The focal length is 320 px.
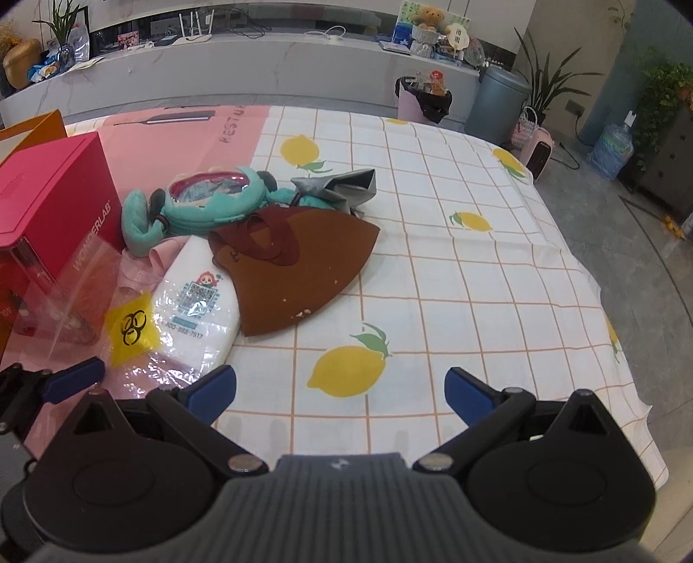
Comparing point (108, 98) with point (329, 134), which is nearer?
point (329, 134)

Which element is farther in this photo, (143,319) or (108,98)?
(108,98)

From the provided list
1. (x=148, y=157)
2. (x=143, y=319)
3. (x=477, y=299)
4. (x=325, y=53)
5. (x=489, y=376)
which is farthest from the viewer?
(x=325, y=53)

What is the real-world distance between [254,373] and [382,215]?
0.193m

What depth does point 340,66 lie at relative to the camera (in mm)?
1248

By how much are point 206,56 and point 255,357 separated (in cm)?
159.0

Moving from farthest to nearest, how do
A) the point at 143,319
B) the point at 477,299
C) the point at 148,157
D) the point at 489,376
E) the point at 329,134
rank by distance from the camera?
the point at 329,134 → the point at 148,157 → the point at 477,299 → the point at 489,376 → the point at 143,319

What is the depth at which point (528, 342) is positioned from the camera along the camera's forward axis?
0.841 feet

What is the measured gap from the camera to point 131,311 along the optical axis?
204 millimetres

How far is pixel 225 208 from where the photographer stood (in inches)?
9.95

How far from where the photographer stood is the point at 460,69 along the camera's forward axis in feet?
4.010

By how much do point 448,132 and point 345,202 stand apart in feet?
1.045

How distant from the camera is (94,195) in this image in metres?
0.180

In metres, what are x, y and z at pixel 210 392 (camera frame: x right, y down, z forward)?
(-0.046, 0.035, 0.104)

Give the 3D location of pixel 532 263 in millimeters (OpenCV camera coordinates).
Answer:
(209, -31, 313)

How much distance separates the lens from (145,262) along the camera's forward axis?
0.237m

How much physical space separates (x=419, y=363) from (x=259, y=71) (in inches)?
61.27

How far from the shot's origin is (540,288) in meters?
0.295

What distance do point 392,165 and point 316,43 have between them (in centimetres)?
125.4

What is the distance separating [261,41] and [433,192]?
135.8cm

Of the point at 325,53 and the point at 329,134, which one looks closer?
the point at 329,134

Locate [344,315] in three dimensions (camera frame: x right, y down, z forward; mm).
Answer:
(2, 18, 247)

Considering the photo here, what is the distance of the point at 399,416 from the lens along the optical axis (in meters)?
0.209
